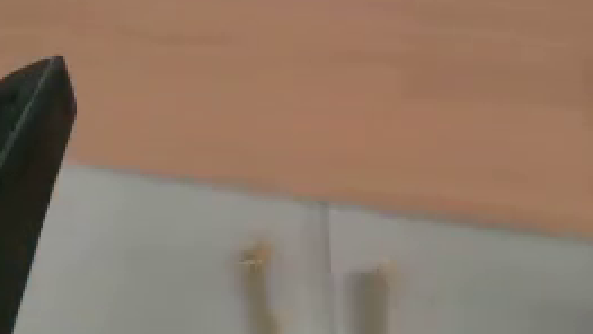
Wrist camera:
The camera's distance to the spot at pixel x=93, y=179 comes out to 46.2 centimeters.
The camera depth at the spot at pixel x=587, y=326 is 47.5 centimeters.
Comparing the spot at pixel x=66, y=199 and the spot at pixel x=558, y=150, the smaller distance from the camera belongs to the spot at pixel x=558, y=150.
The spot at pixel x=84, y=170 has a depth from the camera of 45.6 centimeters.
